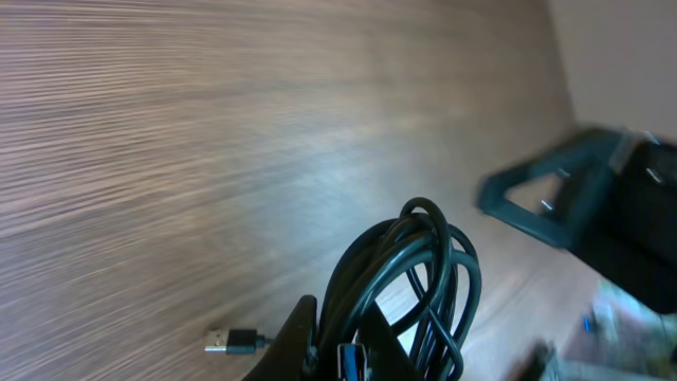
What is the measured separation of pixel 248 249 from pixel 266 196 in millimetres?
39

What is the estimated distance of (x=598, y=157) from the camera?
16.1cm

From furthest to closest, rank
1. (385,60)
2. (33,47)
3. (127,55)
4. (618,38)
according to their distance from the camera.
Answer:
(618,38), (385,60), (127,55), (33,47)

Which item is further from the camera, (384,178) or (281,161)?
(384,178)

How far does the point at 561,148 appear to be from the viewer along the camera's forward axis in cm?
15.9

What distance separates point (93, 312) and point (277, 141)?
153 mm

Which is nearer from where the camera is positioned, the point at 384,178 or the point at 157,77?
the point at 157,77

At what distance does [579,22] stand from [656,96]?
0.197 m

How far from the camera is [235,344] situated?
21.4 cm

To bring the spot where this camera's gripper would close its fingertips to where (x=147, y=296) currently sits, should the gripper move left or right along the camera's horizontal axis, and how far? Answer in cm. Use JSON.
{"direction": "left", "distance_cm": 10.7}

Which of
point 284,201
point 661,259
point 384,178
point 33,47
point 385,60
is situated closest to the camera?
point 661,259

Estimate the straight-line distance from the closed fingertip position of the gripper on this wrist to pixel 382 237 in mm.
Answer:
26

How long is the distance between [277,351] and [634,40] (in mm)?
835

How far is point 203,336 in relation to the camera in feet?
0.685

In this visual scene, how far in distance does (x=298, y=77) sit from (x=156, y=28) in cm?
10.4

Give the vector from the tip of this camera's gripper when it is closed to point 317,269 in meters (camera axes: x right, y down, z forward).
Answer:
(-0.016, 0.027, 0.171)

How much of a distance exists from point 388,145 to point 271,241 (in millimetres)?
155

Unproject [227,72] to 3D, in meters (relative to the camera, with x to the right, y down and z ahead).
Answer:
(-0.078, -0.083, 0.239)

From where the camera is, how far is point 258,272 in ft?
0.774

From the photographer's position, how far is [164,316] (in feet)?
0.645

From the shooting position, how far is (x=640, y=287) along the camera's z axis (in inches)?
6.08

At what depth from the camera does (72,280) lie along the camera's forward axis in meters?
0.173

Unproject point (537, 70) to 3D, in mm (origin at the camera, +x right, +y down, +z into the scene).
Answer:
(353, -215, 605)

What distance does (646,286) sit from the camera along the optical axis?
6.00 inches

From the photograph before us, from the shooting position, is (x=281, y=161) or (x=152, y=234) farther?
(x=281, y=161)

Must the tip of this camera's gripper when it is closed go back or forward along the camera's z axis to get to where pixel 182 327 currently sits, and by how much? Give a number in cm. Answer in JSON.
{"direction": "forward", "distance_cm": 10.7}

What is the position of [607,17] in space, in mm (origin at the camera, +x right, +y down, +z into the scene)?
(502, -326, 634)
